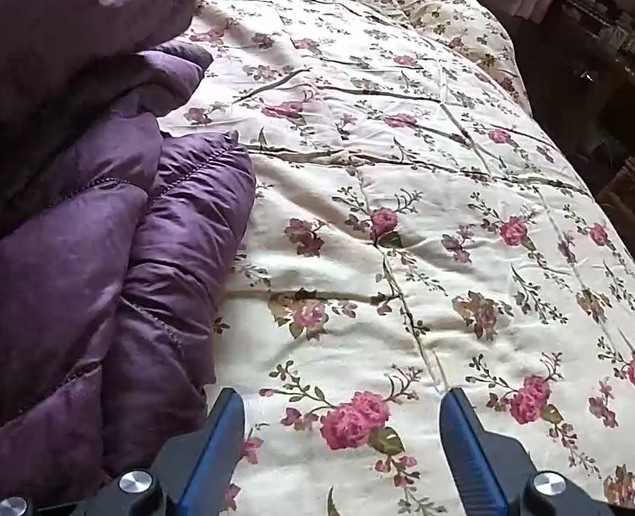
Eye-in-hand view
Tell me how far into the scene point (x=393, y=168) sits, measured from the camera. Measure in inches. 10.8 in
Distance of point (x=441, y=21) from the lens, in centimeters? 73.5 cm
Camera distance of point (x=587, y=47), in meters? 1.149 m
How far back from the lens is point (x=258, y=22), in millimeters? 355 mm
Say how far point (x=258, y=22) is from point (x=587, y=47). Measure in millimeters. 1333 mm
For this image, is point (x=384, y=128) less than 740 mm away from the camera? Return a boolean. true
